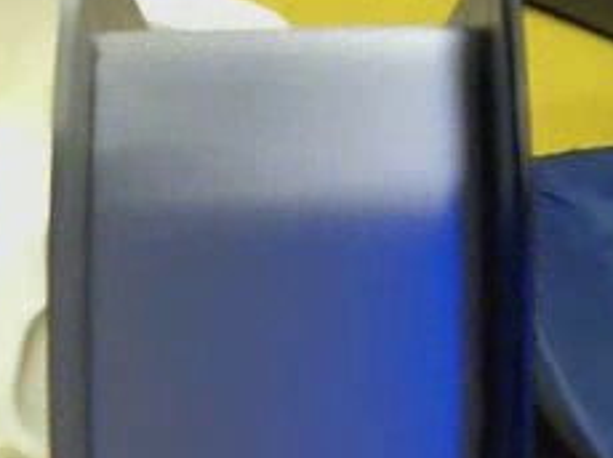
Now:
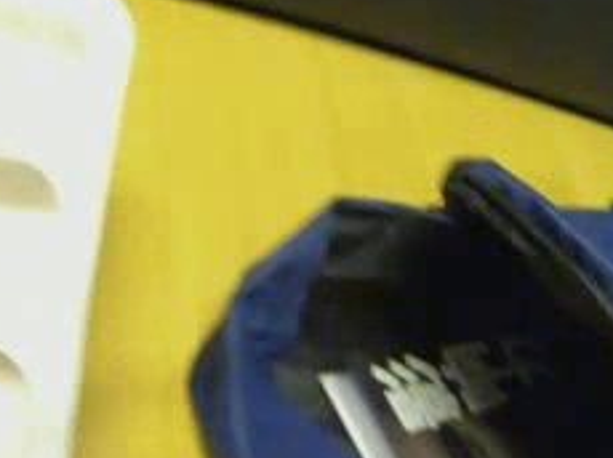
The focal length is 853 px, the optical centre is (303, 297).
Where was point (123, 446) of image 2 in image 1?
hidden
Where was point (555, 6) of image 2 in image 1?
out of view
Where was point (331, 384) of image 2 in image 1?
hidden
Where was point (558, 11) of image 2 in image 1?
out of view
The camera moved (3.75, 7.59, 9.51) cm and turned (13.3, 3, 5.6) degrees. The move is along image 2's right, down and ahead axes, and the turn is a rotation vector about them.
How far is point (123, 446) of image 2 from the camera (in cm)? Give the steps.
Same point in image 1: hidden, so can't triangulate
Depth ≈ 41.8 cm
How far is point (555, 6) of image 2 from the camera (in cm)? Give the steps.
Same point in image 1: out of view, so can't triangulate
Depth ≈ 60.4 cm
